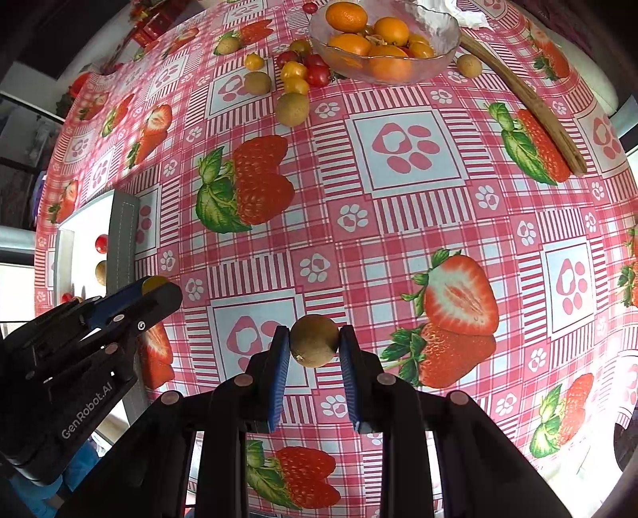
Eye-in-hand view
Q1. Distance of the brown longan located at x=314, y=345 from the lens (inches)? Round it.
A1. I'd estimate 4 inches.

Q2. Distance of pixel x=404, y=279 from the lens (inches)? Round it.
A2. I'd estimate 6 inches.

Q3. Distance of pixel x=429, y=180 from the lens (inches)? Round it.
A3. I'd estimate 6 inches.

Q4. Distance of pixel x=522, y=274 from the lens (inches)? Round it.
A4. I'd estimate 5 inches.

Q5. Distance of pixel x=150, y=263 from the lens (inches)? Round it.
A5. I'd estimate 7 inches.

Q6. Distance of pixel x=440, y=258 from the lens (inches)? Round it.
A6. I'd estimate 5 inches.

